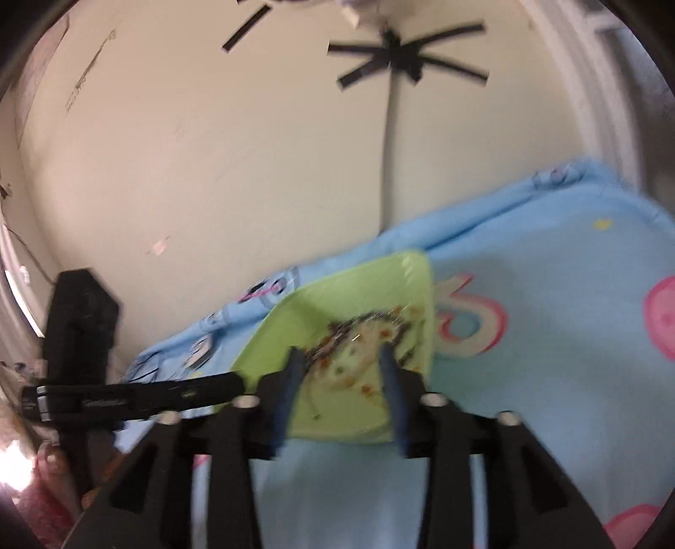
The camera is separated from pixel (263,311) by 38 cm.
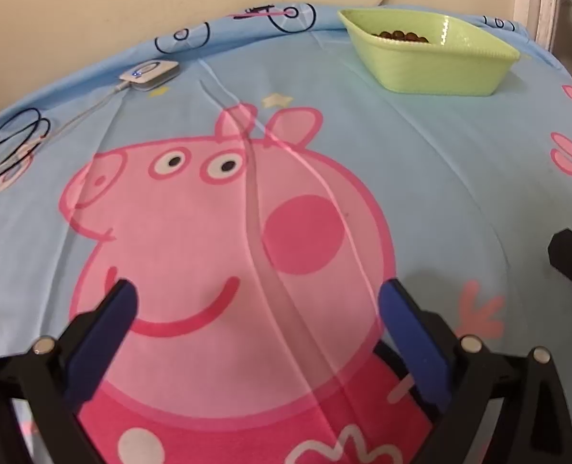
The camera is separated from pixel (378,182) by 16 cm.
